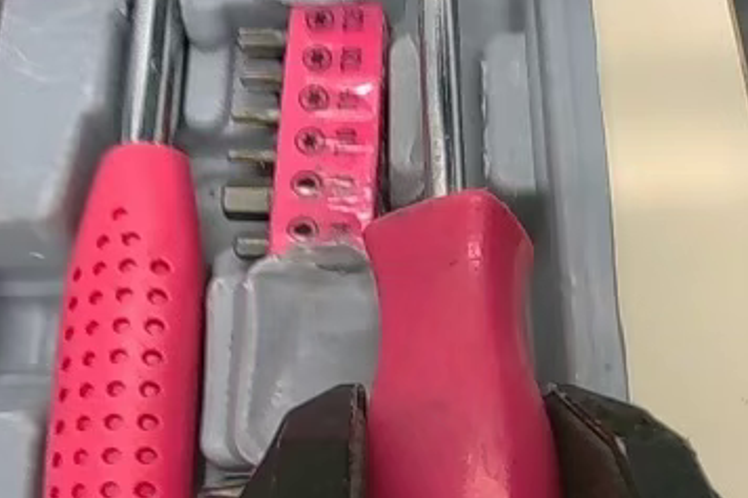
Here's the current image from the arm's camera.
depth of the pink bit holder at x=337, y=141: 13 centimetres.
